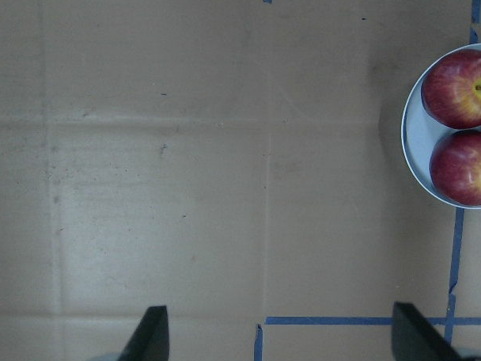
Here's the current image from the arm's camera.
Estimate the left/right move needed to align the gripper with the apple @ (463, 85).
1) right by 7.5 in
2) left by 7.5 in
1) right by 7.5 in
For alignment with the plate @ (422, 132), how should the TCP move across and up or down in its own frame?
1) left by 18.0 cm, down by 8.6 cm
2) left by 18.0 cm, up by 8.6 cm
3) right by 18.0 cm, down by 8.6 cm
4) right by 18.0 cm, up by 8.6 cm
4) right by 18.0 cm, up by 8.6 cm
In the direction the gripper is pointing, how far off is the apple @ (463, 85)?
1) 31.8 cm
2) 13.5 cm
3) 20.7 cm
3) 20.7 cm
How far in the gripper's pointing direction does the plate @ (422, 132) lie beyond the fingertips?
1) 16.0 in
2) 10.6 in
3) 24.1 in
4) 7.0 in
2) 10.6 in
